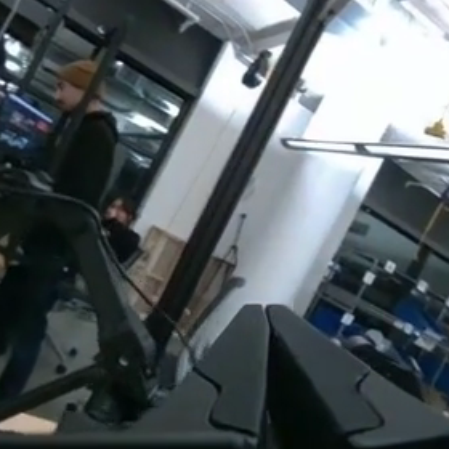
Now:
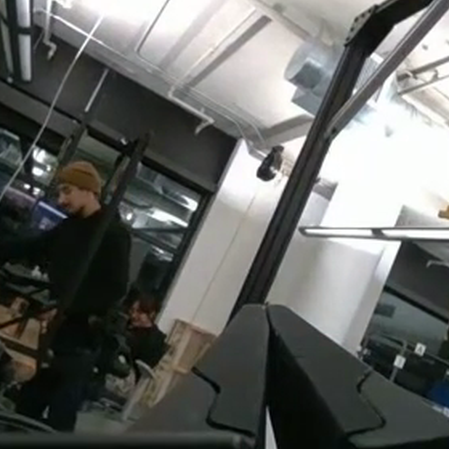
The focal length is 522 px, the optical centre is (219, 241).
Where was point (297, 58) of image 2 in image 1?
out of view
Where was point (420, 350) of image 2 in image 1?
[390, 267]
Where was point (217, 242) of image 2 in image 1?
[196, 151]
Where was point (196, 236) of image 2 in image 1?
[175, 143]
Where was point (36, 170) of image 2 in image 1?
[9, 64]
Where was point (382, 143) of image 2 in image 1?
[375, 52]
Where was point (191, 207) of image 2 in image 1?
[172, 113]
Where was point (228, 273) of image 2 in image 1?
[206, 182]
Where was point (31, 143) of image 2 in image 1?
out of view
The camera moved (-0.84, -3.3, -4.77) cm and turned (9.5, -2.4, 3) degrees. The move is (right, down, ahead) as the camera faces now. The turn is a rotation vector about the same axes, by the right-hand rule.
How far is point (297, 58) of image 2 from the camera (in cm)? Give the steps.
In image 1: out of view, so can't triangulate
Estimated depth ≈ 240.4 cm
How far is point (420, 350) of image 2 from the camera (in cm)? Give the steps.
In image 1: (390, 267)
Lens distortion: small
With the camera's turn undone = (390, 267) rotated by (-9.5, 2.4, -3) degrees = (422, 346)
Disparity in y = 346 - 350 = -4 px, too small to triangulate
Estimated depth ≈ 401.5 cm
